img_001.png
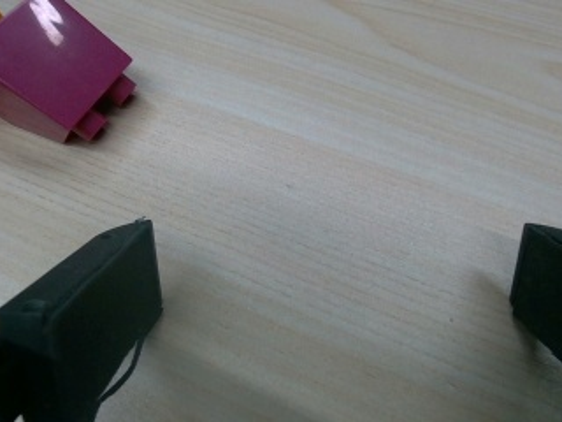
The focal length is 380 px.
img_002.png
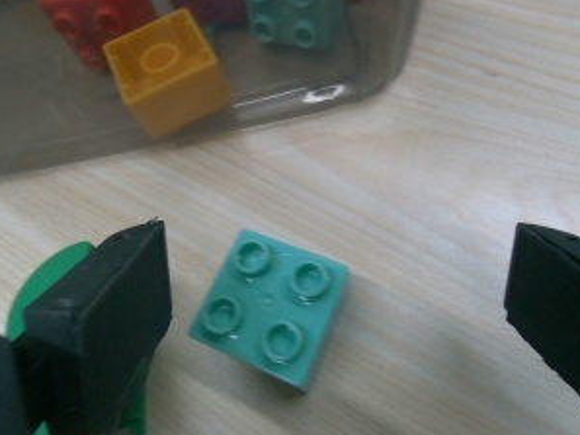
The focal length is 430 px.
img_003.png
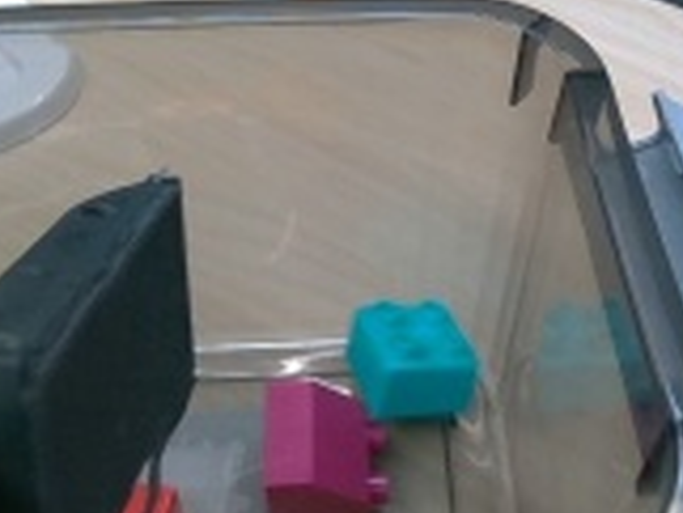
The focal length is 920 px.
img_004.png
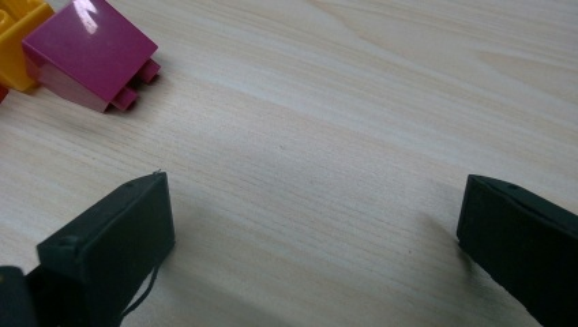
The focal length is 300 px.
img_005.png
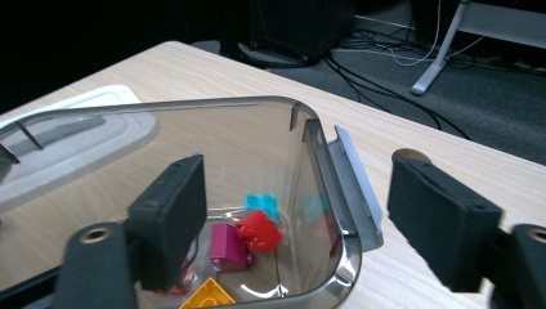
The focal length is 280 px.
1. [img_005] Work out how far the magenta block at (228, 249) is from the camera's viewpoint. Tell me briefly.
Its depth is about 23.6 cm.
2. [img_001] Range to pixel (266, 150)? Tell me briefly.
About 12.2 cm from the camera.
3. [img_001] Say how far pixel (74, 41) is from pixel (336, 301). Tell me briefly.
My estimate is 10.6 cm.
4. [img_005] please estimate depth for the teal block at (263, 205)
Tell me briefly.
28.0 cm.
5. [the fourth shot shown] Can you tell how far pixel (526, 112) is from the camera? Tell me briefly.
12.6 cm, roughly.
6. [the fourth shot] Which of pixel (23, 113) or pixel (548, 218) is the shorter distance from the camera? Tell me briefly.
Pixel (548, 218) is nearer.
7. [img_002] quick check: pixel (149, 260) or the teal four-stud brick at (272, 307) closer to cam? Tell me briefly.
That's pixel (149, 260).
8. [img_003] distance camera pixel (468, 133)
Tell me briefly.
Its depth is about 25.5 cm.
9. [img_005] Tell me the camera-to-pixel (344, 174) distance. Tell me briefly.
About 18.5 cm from the camera.
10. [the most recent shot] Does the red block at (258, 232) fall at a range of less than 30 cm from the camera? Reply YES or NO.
YES.
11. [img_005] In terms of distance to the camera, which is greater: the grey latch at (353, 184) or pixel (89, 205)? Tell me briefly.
Pixel (89, 205) is farther.
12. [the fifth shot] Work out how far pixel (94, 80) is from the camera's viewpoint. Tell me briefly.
It's 49.9 cm away.
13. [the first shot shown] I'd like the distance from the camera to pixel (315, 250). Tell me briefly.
Roughly 10.7 cm.
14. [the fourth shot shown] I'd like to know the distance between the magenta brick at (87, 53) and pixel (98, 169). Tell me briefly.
They're about 4.1 cm apart.
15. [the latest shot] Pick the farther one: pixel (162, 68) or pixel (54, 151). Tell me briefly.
Pixel (162, 68) is more distant.
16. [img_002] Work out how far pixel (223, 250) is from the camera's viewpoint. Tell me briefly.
Roughly 13.6 cm from the viewpoint.
